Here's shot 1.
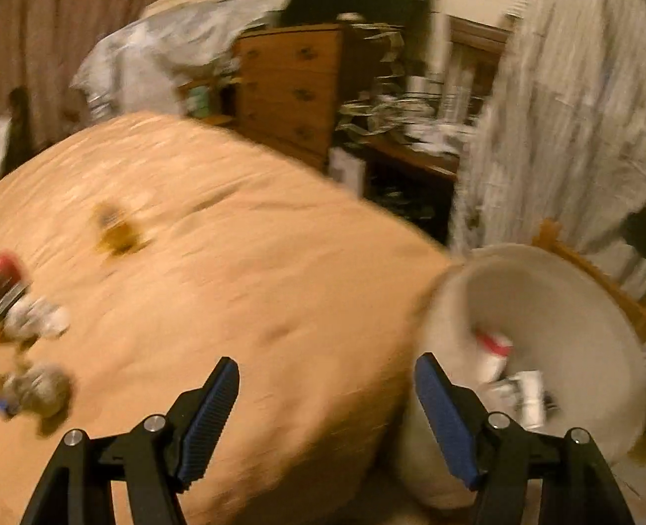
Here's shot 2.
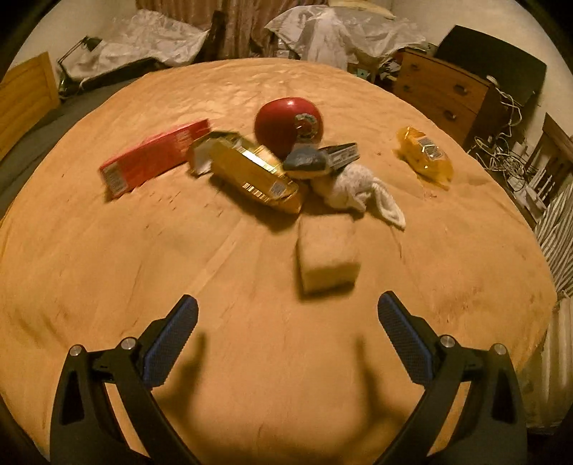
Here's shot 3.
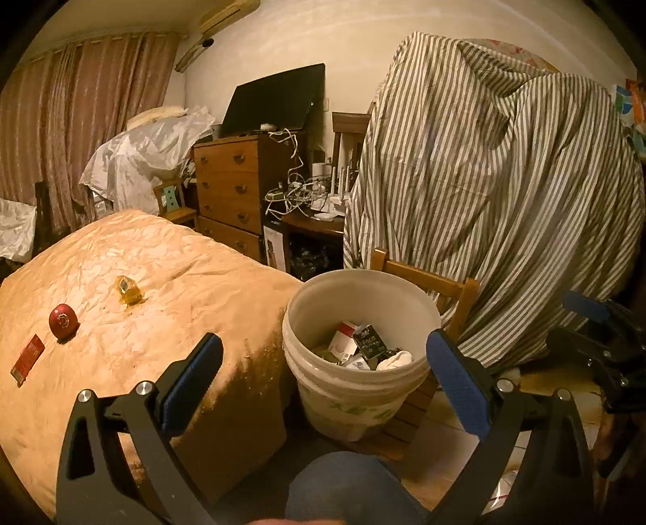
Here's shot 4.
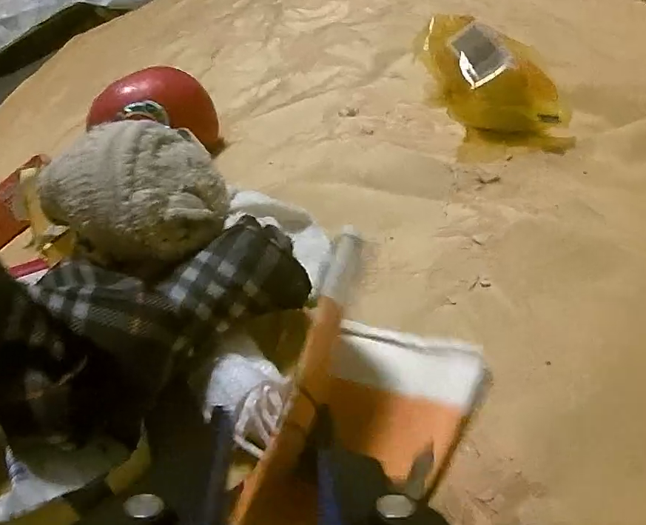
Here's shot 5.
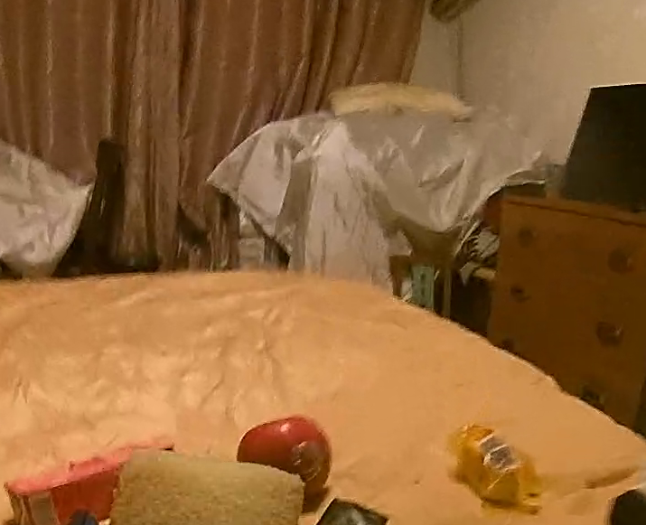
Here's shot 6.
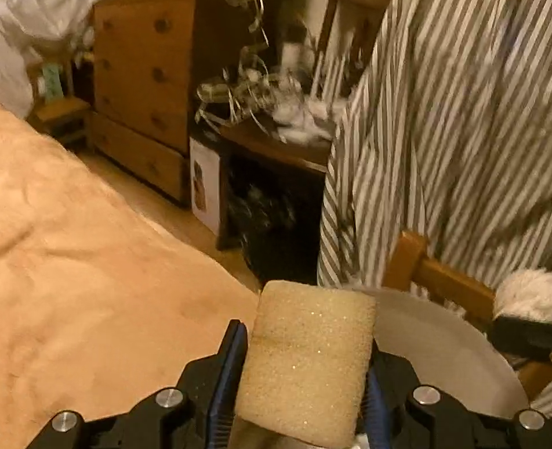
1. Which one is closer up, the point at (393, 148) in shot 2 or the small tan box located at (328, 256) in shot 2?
small tan box located at (328, 256) in shot 2
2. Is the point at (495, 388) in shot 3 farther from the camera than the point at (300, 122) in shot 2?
nope
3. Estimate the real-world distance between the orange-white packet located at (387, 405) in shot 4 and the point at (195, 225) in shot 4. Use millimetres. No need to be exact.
74
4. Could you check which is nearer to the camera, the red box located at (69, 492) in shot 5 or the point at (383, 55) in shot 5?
red box located at (69, 492) in shot 5
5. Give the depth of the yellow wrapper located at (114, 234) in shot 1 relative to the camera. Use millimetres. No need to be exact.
296
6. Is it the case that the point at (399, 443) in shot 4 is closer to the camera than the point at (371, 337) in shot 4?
yep
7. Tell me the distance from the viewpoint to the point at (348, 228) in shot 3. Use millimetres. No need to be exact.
996
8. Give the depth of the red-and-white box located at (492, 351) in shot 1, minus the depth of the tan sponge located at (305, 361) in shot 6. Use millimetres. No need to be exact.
230
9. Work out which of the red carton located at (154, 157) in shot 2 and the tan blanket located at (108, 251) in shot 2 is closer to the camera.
tan blanket
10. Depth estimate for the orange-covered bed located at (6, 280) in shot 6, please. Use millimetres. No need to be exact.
280
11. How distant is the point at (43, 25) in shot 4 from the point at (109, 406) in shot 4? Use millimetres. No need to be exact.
1691
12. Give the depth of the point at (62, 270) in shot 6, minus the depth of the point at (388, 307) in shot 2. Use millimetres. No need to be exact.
206
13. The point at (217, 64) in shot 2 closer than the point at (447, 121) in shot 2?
yep
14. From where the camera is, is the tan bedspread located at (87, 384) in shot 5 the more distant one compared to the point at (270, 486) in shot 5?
yep
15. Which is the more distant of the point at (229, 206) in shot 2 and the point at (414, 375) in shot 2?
point at (229, 206) in shot 2
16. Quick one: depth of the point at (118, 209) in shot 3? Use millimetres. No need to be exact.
1397
